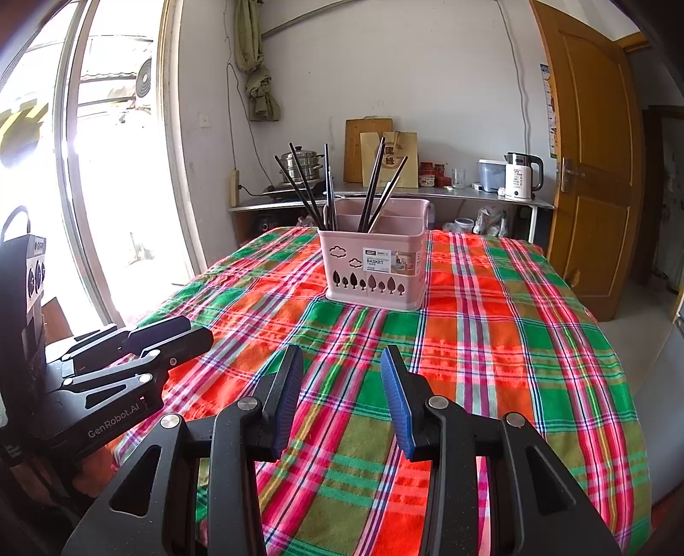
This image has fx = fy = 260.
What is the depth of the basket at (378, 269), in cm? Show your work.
Actual size ≈ 14.6 cm
Edge pixels: (322, 251), (425, 255)
Size in the image = sqrt((425 - 322)^2 + (255 - 251)^2) = 103 px
Distance = focal length * actual size / size in the image = 260 * 14.6 / 103 = 36.9 cm
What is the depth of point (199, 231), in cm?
134.8
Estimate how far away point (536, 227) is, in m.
1.072
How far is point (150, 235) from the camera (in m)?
2.821
